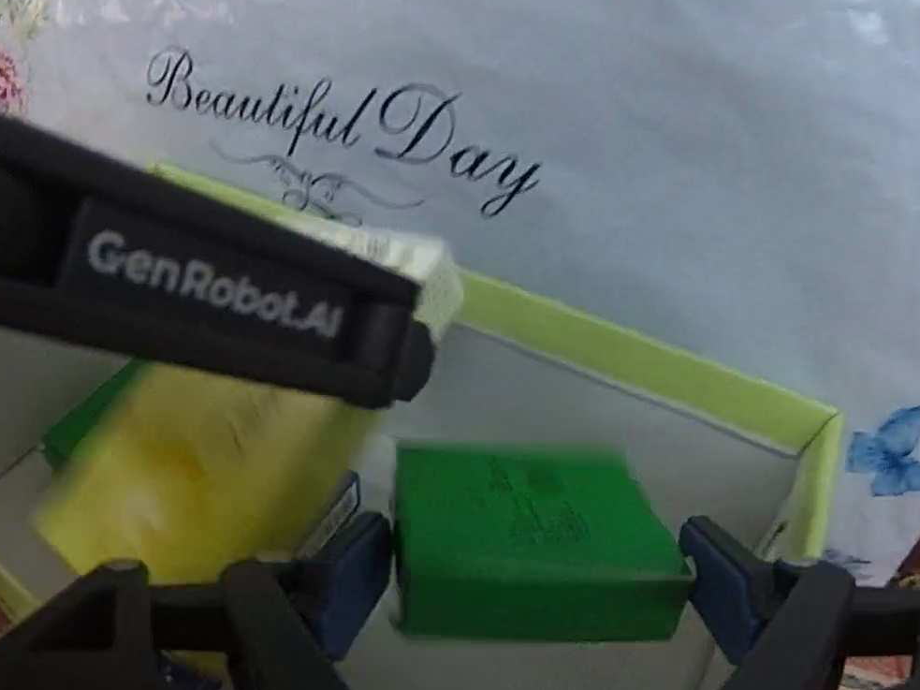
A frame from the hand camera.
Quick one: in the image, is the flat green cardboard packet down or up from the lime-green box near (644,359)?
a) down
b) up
a)
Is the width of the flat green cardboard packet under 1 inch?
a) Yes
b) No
b)
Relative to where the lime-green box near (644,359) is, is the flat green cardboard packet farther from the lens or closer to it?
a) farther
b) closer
b)
